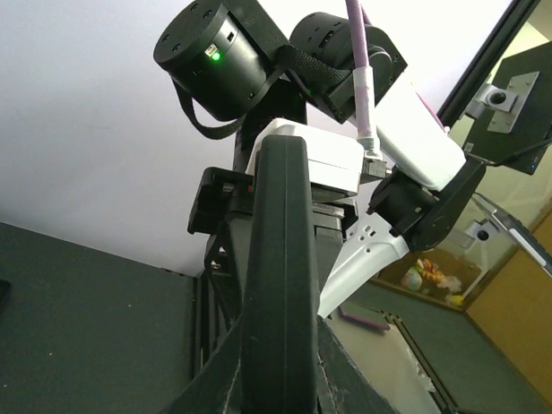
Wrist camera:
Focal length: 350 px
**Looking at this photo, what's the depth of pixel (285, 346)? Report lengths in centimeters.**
5.8 centimeters

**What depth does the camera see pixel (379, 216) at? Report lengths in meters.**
0.442 meters

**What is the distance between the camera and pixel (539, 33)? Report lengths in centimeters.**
245.8 centimeters

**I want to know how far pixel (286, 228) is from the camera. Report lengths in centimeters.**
7.2 centimeters

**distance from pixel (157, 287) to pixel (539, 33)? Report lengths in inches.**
121.2 inches

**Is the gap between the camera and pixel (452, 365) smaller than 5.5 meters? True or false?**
true

